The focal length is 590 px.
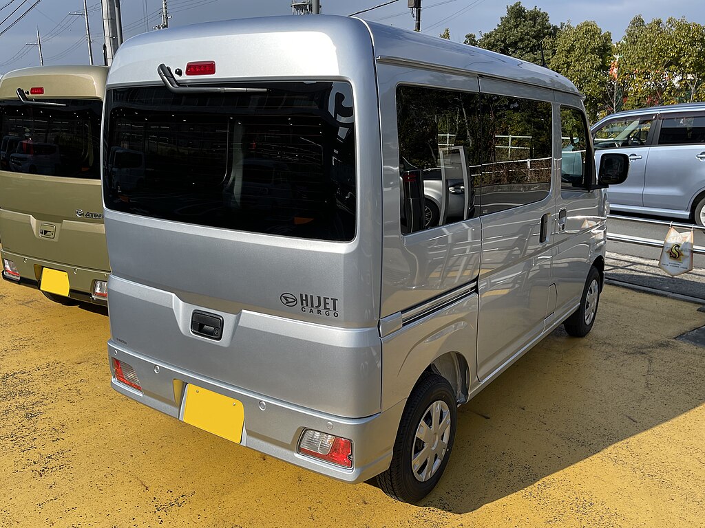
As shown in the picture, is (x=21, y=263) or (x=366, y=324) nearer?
(x=366, y=324)

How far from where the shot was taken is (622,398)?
155 inches

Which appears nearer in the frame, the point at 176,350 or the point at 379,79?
the point at 379,79

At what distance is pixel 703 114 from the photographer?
8477 millimetres

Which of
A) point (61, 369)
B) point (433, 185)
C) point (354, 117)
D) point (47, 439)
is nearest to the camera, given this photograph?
point (354, 117)

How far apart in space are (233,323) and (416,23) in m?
21.1

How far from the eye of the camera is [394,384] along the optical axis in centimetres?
238

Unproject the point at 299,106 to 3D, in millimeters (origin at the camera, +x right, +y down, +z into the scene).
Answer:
(-198, -583, 2184)

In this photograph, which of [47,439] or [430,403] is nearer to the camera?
[430,403]

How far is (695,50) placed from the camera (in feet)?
70.8

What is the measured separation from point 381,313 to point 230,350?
0.69m

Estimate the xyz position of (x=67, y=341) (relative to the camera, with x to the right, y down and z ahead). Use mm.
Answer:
(-2301, 625, 4750)

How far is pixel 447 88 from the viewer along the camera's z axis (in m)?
2.64

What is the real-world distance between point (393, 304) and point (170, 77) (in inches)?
52.0

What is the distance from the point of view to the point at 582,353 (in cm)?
470

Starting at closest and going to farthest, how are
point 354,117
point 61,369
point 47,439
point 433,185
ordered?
point 354,117, point 433,185, point 47,439, point 61,369

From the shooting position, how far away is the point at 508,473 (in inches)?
121

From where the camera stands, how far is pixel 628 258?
7664 millimetres

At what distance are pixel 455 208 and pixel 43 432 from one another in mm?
2656

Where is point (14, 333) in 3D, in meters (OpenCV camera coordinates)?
(-2.83, 0.58, 4.93)

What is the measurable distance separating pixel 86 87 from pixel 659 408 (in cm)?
461

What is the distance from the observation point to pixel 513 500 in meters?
2.86

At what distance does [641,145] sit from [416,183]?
8.19 meters
